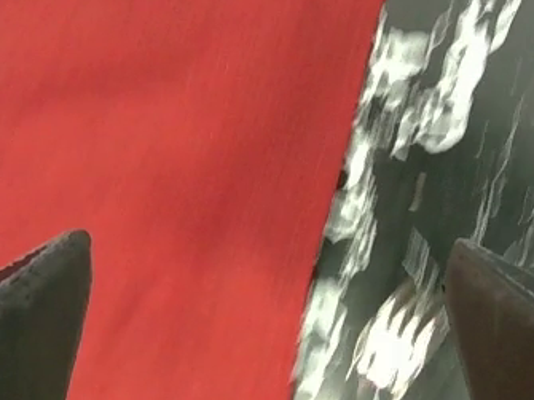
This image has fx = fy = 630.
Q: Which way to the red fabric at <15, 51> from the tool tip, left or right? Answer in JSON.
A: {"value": "left"}
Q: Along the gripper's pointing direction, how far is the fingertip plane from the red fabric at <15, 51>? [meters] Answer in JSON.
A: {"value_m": 0.188}
